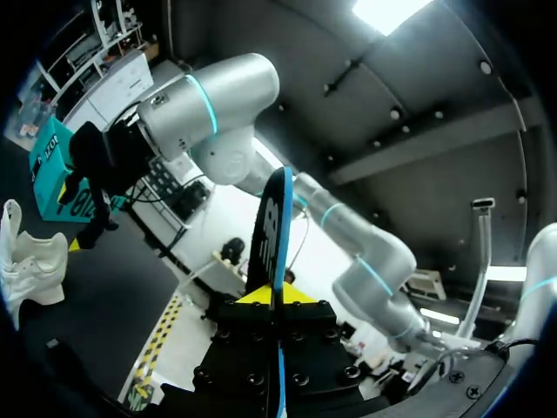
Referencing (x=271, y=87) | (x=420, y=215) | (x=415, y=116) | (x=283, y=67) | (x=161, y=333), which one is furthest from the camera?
(x=420, y=215)

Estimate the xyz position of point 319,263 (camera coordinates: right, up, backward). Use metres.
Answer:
(0.802, -0.973, -3.450)

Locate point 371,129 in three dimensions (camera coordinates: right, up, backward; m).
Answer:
(1.321, 1.206, -2.194)

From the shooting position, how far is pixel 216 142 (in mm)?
253

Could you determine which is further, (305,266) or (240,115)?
(305,266)

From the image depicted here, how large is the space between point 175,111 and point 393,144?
2321 millimetres

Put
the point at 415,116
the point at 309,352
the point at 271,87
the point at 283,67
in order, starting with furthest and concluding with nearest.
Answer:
the point at 283,67
the point at 415,116
the point at 271,87
the point at 309,352

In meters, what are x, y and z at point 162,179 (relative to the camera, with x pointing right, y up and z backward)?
(-1.772, 0.515, -2.362)

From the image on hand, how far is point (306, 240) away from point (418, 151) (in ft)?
8.054

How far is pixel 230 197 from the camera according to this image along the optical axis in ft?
10.030

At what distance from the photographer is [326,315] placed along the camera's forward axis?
7.2 cm

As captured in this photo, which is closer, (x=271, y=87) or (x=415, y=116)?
(x=271, y=87)

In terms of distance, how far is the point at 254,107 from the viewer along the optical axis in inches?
8.71

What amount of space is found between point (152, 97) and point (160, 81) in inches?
148.84

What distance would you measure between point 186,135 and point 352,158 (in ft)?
9.336

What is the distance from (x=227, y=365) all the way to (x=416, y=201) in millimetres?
3351

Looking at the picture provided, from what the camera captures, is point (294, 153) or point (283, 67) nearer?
point (283, 67)

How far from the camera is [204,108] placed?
173 mm

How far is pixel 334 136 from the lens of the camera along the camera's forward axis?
2.780 meters

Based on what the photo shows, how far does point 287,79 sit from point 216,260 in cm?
307.5

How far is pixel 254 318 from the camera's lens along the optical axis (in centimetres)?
7.2

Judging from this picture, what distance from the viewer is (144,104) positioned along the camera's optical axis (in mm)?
142

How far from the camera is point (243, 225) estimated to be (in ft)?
10.133
